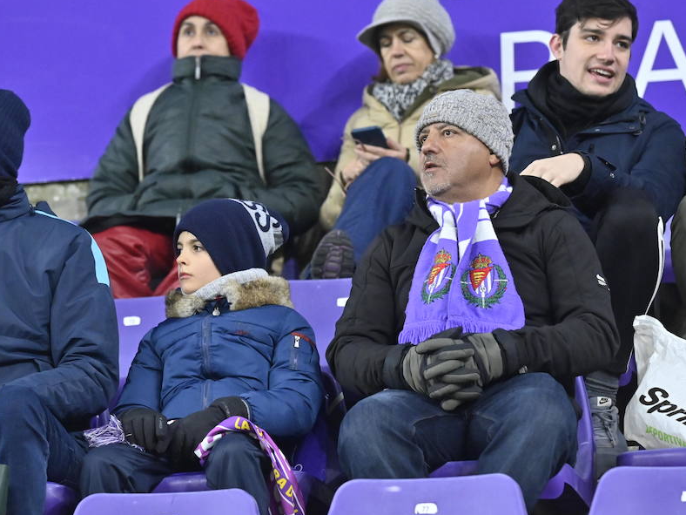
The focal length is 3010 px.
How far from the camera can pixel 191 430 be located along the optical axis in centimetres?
675

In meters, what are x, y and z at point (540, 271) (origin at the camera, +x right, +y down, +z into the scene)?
(0.46, 0.03, 7.01)

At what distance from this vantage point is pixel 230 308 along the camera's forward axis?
7567mm

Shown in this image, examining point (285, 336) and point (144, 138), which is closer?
point (285, 336)

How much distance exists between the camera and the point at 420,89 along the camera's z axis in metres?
9.83

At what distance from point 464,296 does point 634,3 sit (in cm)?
374

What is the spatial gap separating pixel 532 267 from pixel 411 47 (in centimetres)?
297

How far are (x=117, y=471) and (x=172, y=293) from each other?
1120mm

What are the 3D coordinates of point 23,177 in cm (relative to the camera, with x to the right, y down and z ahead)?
(-117, -29, 1101)

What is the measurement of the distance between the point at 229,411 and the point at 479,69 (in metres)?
3.31

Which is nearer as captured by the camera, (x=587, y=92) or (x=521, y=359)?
(x=521, y=359)

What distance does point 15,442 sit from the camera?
6373 mm

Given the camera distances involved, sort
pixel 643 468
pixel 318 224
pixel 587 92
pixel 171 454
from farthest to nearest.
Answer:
1. pixel 318 224
2. pixel 587 92
3. pixel 171 454
4. pixel 643 468

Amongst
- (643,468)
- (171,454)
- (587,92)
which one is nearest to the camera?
(643,468)

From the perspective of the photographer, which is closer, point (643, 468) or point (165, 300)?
point (643, 468)

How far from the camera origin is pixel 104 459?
670cm

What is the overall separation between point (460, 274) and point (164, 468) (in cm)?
81

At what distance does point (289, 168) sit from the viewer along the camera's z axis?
32.9 feet

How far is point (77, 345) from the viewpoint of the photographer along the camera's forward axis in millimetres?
6992

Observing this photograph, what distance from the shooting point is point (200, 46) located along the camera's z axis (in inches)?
406

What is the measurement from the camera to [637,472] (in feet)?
19.0

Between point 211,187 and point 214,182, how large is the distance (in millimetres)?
22

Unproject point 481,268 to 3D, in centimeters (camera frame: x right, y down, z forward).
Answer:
(32, 3, 696)
